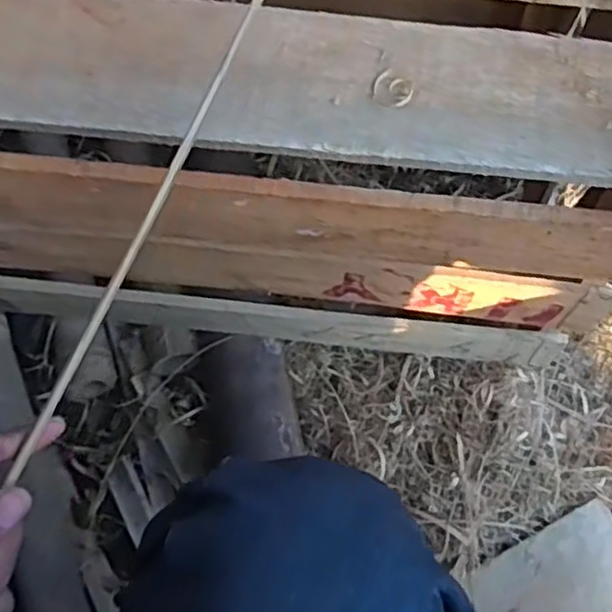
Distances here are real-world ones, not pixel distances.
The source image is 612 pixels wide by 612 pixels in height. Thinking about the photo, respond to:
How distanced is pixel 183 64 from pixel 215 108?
0.034 m

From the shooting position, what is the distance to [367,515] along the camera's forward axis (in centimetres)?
29.6

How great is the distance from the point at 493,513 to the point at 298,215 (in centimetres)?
40.4

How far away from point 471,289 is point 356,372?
228 mm

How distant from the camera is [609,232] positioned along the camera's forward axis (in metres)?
0.366

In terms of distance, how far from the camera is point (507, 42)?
37.4 centimetres

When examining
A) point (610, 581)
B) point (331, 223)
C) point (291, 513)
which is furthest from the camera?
point (610, 581)

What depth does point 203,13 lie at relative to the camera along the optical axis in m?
0.389

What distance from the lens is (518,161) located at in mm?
354

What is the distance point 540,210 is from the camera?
0.365 m

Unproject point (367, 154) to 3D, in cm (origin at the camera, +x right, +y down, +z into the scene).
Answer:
(3.2, -7.8, 36.4)

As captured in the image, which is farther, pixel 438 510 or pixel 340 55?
pixel 438 510

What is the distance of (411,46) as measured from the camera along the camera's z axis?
377 mm

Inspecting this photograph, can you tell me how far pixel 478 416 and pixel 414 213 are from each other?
0.331 m

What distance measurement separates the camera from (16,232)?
0.531 metres

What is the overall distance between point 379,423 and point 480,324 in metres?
0.160

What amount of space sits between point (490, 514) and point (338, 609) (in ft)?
1.457

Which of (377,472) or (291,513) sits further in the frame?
(377,472)

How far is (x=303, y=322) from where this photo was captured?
63.0 centimetres

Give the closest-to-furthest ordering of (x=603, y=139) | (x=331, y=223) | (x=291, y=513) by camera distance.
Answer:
(x=291, y=513) → (x=603, y=139) → (x=331, y=223)

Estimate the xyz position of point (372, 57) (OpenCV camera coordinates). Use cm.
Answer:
(3.6, -13.4, 37.6)

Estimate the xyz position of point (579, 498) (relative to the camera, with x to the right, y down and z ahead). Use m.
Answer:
(0.264, 0.186, 0.666)

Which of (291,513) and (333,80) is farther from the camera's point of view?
(333,80)
